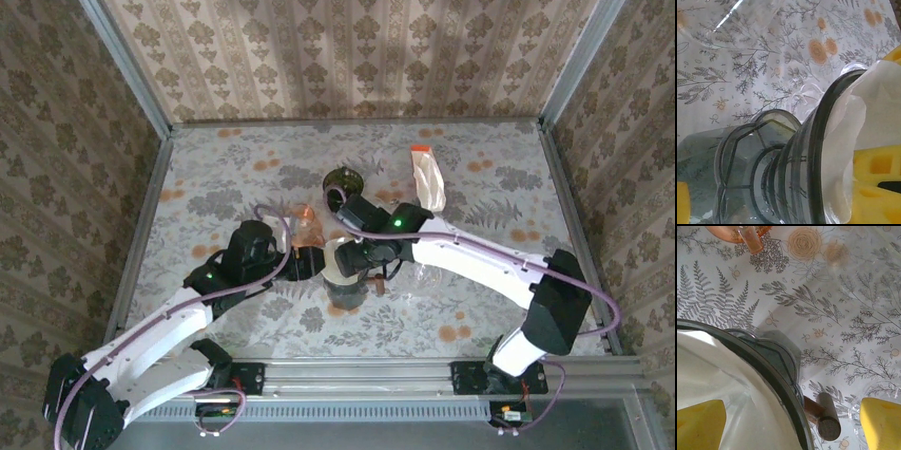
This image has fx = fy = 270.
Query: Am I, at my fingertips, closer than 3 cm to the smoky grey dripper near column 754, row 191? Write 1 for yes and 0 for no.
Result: 0
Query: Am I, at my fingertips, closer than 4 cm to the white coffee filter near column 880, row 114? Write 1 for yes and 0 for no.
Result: 0
